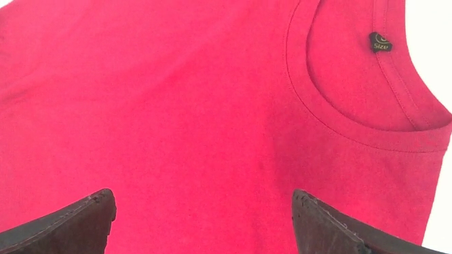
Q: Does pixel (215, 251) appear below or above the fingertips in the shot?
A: Pixel (215, 251) appears below the fingertips in the shot.
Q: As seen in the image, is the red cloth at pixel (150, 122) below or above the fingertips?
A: In the image, the red cloth at pixel (150, 122) is above the fingertips.
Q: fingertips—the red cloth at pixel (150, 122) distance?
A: The red cloth lies roughly 197 millimeters from the fingertips.
